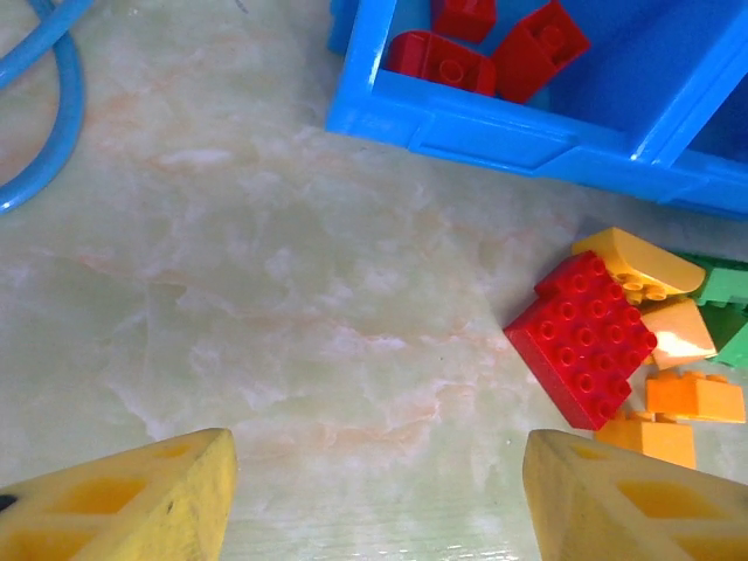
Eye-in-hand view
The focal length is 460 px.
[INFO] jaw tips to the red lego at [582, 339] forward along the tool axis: 12cm
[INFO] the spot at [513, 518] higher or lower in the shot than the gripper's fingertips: lower
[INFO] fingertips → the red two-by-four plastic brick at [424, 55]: 20cm
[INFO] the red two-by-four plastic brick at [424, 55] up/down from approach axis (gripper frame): up: 6cm
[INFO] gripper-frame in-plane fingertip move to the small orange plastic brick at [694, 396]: right: 16cm, then down: 9cm
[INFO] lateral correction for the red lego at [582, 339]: right
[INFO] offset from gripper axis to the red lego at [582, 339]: right: 10cm, then down: 6cm
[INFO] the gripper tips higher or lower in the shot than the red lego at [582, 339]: lower
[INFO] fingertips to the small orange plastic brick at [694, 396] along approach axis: 11cm
